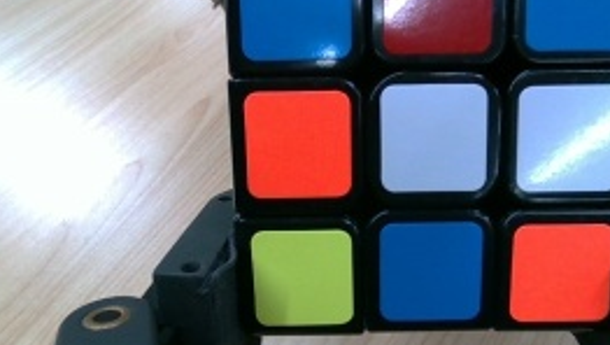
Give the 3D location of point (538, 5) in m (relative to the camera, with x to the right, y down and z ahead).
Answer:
(0.034, -0.024, 0.072)

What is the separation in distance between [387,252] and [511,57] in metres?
0.035

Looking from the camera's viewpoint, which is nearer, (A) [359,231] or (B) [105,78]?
(A) [359,231]

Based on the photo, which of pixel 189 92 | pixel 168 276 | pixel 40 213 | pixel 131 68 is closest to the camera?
pixel 168 276

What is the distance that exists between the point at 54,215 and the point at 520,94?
0.228 m

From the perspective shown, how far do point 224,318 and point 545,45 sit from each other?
0.063m

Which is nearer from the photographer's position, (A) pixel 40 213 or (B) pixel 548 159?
(B) pixel 548 159

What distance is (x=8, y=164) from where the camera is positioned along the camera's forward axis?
27.8cm

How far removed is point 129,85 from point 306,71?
0.819 feet

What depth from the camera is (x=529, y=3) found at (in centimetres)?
7.2

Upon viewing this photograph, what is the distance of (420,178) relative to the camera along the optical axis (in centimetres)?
7.8

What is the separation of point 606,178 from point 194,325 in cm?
6.7

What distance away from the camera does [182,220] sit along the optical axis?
22.7 cm

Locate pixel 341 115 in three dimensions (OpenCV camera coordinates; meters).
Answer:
(0.006, -0.009, 0.077)

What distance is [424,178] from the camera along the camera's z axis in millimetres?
78

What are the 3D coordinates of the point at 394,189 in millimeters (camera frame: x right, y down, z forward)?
(14, 3, 79)

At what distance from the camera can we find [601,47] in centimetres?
7.1

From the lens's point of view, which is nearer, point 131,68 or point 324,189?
point 324,189

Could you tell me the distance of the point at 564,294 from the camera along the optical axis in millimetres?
77

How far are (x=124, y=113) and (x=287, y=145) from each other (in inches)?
9.07

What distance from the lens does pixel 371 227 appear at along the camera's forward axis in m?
0.079

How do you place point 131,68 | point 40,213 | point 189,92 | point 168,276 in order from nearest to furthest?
point 168,276 → point 40,213 → point 189,92 → point 131,68

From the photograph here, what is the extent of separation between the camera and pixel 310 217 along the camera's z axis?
0.265ft
